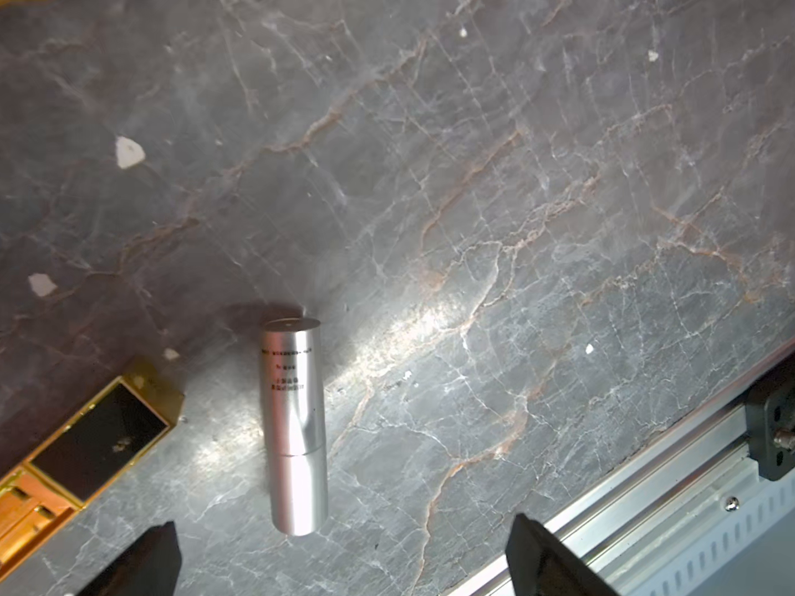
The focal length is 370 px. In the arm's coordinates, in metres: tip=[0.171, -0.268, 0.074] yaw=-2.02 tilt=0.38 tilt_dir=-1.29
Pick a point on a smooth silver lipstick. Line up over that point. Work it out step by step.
Smooth silver lipstick: at (293, 425)
Where the gripper would land: (307, 445)
Offset right in the picture ≈ -0.005 m
Offset up in the picture ≈ 0.008 m
Picture right, in the arm's axes = (cos(yaw), sin(yaw)) = (cos(-2.02), sin(-2.02)) = (-0.434, -0.901)
Picture up, in the arm's axes = (-sin(yaw), cos(yaw)) = (0.901, -0.434)
Move = offset right * picture right + offset up * picture up = -0.005 * (-0.434, -0.901) + 0.008 * (0.901, -0.434) = (0.009, 0.001) m
Goal = tip + move = (0.171, -0.268) + (0.009, 0.001) = (0.180, -0.267) m
Length of the move = sqrt(0.009^2 + 0.001^2) = 0.009 m
Already lined up (within 0.02 m)? 0.009 < 0.02, so yes
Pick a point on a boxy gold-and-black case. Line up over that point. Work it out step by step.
Boxy gold-and-black case: at (57, 472)
Where the gripper would land: (307, 445)
Offset right in the picture ≈ -0.077 m
Offset up in the picture ≈ 0.006 m (measured in the arm's xy plane; from this camera angle, the point appears below the landing spot)
Picture right, in the arm's axes = (cos(yaw), sin(yaw)) = (cos(-2.02), sin(-2.02)) = (-0.434, -0.901)
Picture up, in the arm's axes = (-sin(yaw), cos(yaw)) = (0.901, -0.434)
Move = offset right * picture right + offset up * picture up = -0.077 * (-0.434, -0.901) + 0.006 * (0.901, -0.434) = (0.039, 0.067) m
Goal = tip + move = (0.171, -0.268) + (0.039, 0.067) = (0.210, -0.201) m
Length of the move = sqrt(0.039^2 + 0.067^2) = 0.078 m
Already lined up (within 0.02 m)? 0.078 >= 0.02, so no
